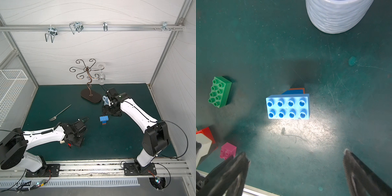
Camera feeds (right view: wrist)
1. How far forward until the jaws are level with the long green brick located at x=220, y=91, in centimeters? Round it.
17 cm
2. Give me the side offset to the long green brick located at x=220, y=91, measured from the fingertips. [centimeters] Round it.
left by 17 cm
